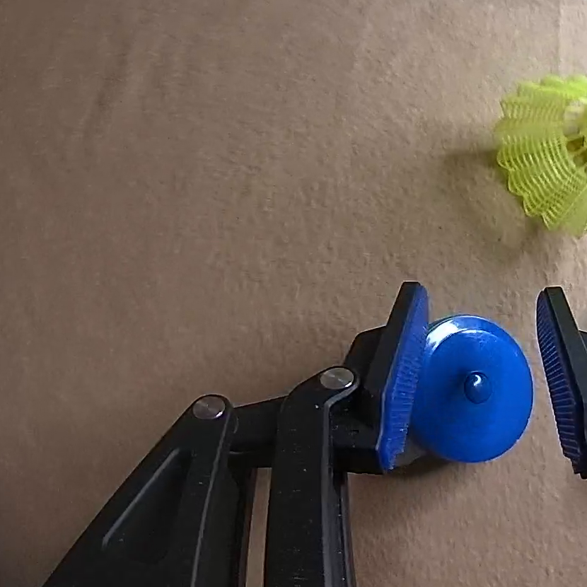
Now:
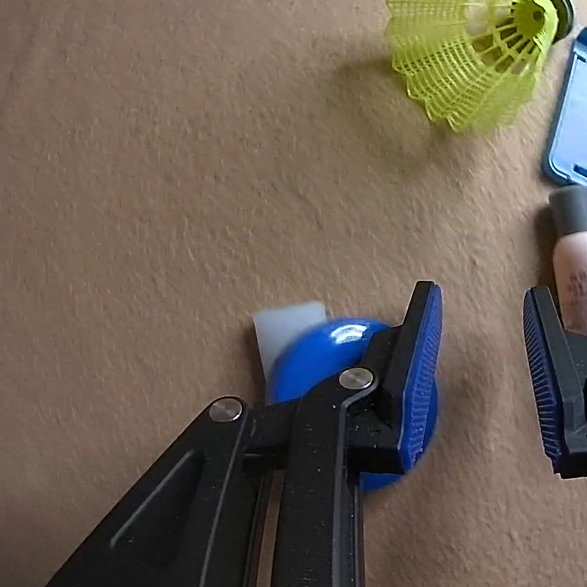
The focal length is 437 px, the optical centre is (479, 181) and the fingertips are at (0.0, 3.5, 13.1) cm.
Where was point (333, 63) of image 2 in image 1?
[443, 149]
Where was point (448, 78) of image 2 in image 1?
[543, 176]
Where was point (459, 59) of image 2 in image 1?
[554, 159]
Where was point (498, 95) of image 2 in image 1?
out of view
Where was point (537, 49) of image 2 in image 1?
out of view
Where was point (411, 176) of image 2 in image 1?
[508, 265]
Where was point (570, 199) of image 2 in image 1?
out of view
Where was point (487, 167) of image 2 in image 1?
[570, 262]
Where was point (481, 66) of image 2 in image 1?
[573, 167]
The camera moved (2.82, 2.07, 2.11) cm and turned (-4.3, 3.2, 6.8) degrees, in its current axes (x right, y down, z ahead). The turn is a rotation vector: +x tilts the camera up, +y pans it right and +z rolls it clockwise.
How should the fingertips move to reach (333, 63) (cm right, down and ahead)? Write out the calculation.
Match in image 1: (443, 149)
Lens distortion: too large to triangulate
Estimated depth ~ 15.3 cm
Right of the camera ~ -5.5 cm
Down from the camera ~ -4.4 cm
From the fingertips = (right, down, depth) - fingertips = (-5.5, -4.4, 15.3) - (0.0, 3.5, 13.1) = (-5.5, -7.9, 2.2) cm
Between the fingers? no
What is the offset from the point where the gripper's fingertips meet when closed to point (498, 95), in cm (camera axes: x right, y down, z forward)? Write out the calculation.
Match in image 1: out of view, so can't triangulate
Estimated depth ~ 15.0 cm
Right of the camera = (x - centre x) * depth / focal length = (498 - 479) * 15.0 / 437 = 0.7 cm
Down from the camera = (y - centre y) * depth / focal length = (95 - 181) * 15.0 / 437 = -3.0 cm
From the fingertips = (right, down, depth) - fingertips = (0.7, -3.0, 15.0) - (0.0, 3.5, 13.1) = (0.7, -6.5, 1.9) cm
Between the fingers? no
